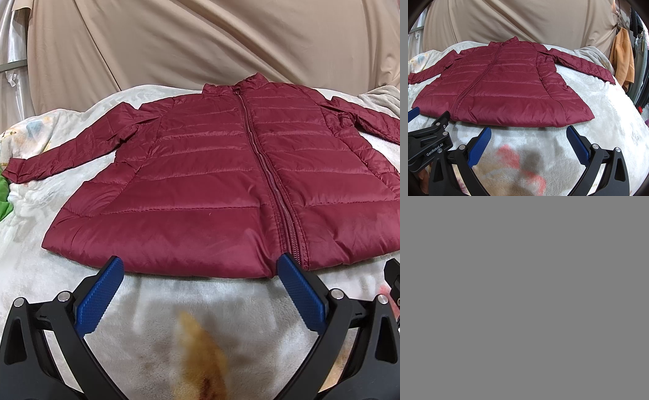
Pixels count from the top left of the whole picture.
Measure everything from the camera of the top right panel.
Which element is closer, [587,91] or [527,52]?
[587,91]

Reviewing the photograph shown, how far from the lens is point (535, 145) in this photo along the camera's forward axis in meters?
0.122

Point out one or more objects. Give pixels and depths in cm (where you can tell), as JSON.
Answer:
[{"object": "maroon quilted puffer jacket", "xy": [501, 90], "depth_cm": 15.1}, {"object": "orange garment", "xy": [623, 52]}, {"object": "pale fleece blanket", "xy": [603, 113], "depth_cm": 16.5}]

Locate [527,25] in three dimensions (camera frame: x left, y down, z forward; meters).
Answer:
(0.007, -0.467, 0.440)

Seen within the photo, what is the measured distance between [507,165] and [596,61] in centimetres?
69.4

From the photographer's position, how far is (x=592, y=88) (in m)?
0.253

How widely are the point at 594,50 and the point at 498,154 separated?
759 mm

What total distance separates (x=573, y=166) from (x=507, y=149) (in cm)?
9.8

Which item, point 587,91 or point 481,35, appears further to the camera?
point 481,35

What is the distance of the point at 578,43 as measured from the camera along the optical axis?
550 mm

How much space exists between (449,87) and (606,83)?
57.5cm

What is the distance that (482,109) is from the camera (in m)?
0.116

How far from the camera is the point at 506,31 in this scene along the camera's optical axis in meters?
0.455

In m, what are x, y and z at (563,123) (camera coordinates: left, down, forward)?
(-0.048, 0.032, 0.120)

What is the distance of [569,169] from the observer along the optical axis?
0.092 m

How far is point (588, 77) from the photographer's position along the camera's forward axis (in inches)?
12.44

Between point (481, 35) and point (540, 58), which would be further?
point (481, 35)

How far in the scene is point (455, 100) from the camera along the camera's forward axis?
0.122m
